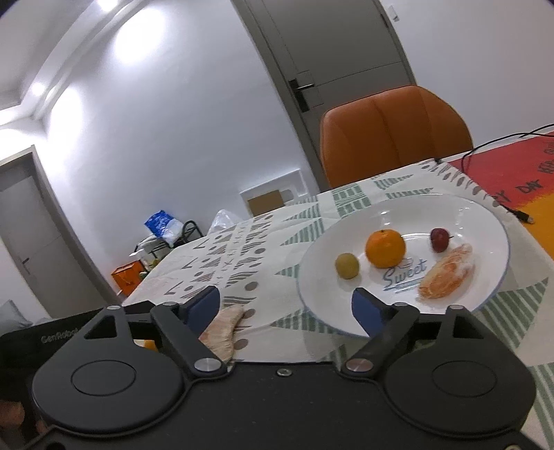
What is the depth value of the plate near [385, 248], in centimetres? 24.2 centimetres.
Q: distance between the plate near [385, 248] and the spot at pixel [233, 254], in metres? 0.282 metres.
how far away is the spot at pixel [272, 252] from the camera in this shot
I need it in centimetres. 39.4 centimetres.
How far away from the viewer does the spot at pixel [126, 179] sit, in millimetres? 1893 millimetres.
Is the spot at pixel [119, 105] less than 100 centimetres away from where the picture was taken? Nope.
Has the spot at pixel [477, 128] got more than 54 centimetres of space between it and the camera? Yep.
